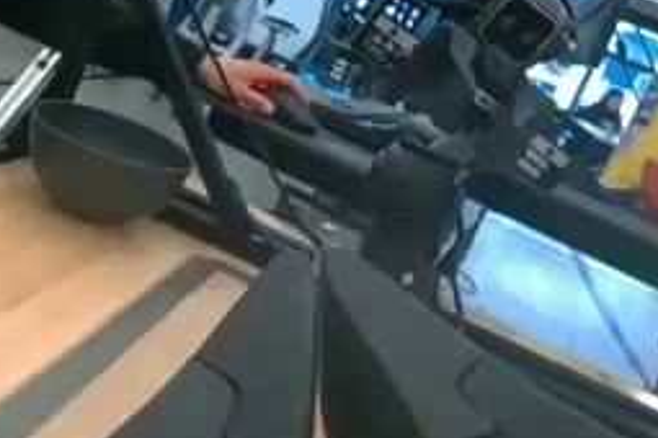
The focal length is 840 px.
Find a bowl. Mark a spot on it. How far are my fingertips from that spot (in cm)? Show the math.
Where the fingertips would meet: pixel (322, 284), depth ≈ 10.9 cm
Bowl: pixel (112, 166), depth ≈ 70.6 cm
Ahead = object depth − fingertip depth = 70.6 − 10.9 = 59.7 cm
Right of the fingertips ≈ -11.9 cm
Down from the fingertips ≈ 0.2 cm
Distance = √(ahead² + right² + down²) = √(59.7² + (-11.9)² + 0.2²) = 60.9 cm
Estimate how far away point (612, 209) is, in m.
1.05
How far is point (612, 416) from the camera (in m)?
0.74
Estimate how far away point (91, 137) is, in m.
0.82
